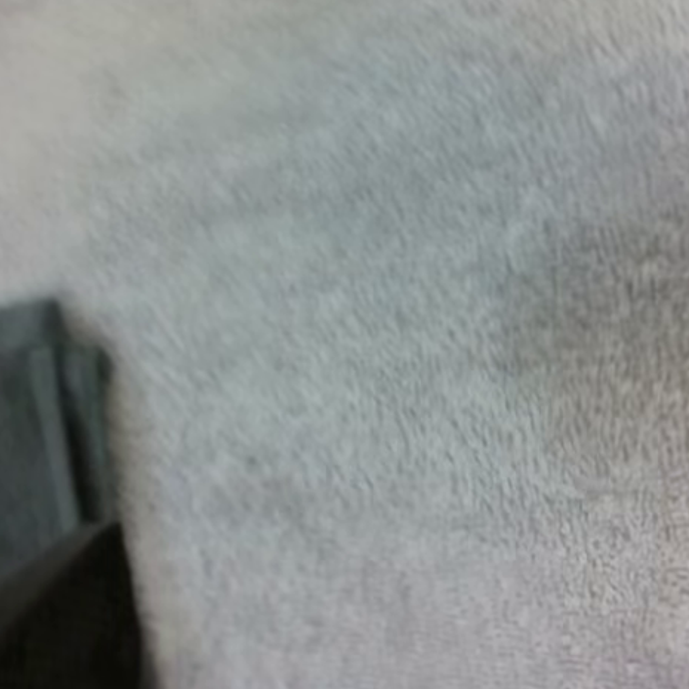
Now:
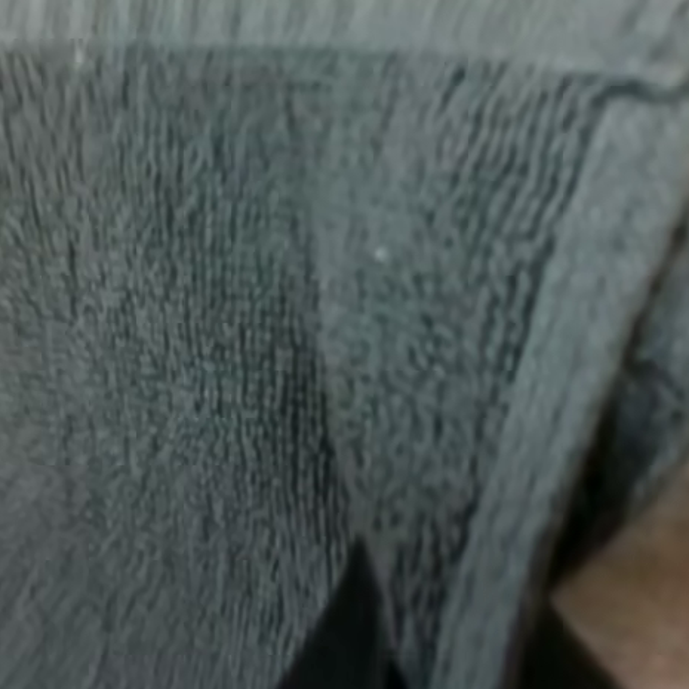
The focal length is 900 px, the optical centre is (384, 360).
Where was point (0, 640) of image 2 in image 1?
out of view
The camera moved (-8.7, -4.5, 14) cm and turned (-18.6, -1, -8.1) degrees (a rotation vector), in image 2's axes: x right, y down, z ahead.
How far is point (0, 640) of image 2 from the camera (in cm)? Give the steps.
In image 1: out of view, so can't triangulate
Estimated depth ~ 19.9 cm
